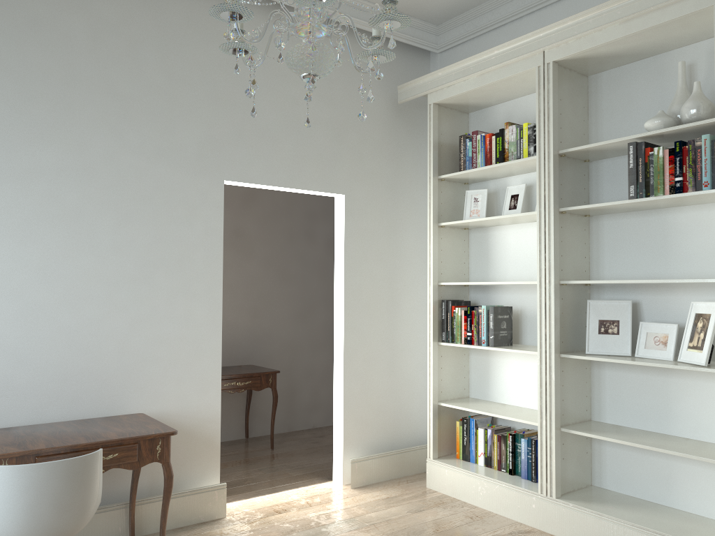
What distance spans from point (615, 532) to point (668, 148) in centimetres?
193

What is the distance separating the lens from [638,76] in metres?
3.47

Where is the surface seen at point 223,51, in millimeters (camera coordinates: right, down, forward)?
(-435, -701, 2003)

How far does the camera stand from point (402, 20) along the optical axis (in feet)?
5.79

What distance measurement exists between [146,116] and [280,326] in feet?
9.03

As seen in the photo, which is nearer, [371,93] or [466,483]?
[371,93]

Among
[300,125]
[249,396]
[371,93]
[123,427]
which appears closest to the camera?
[371,93]

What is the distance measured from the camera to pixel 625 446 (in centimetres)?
347

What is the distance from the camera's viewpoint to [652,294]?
337 centimetres

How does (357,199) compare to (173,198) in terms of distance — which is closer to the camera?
(173,198)

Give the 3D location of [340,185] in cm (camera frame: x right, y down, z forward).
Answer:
(-12, -57, 430)

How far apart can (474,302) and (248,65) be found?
3000mm

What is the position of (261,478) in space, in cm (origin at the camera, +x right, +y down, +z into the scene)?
(-68, 149, 439)

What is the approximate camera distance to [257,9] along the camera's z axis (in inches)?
156

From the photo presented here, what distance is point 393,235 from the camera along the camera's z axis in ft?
15.0

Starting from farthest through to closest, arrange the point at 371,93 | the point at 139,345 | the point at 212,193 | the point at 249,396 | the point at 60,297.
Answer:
1. the point at 249,396
2. the point at 212,193
3. the point at 139,345
4. the point at 60,297
5. the point at 371,93

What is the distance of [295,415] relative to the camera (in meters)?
5.90

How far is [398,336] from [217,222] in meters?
1.61

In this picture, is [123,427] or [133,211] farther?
[133,211]

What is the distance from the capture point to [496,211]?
14.0ft

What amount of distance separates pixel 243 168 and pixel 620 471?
2.84m

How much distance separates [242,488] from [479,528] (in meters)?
1.60

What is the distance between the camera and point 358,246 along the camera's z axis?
4.38m
